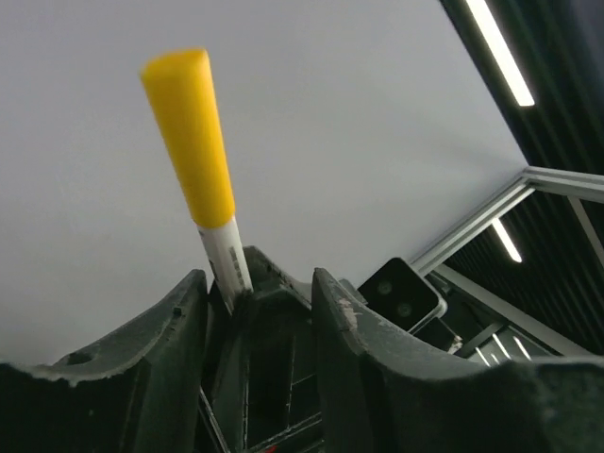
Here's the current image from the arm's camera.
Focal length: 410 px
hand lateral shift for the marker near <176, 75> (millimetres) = left by 13
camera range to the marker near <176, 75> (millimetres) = 68
